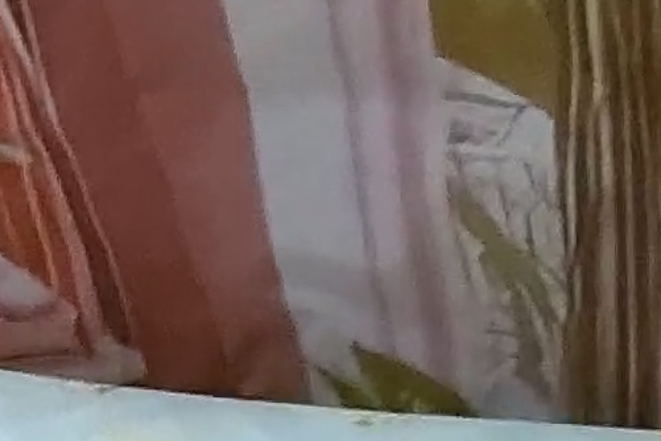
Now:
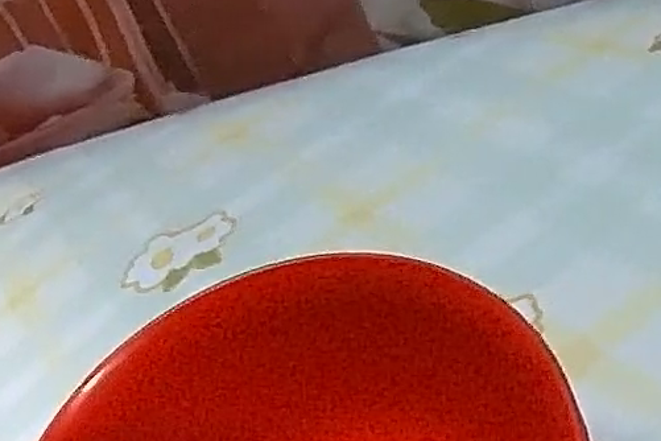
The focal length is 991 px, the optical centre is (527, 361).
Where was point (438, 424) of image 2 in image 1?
out of view
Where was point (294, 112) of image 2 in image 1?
out of view
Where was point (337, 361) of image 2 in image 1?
out of view
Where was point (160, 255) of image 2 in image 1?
out of view
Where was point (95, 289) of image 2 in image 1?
out of view
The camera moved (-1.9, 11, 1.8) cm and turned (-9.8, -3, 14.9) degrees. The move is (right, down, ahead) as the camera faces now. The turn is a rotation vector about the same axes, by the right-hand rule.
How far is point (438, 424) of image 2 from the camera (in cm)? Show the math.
In image 1: out of view, so can't triangulate
Estimated depth ~ 18.8 cm
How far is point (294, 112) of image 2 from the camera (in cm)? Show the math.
In image 1: out of view, so can't triangulate
Estimated depth ~ 39.7 cm
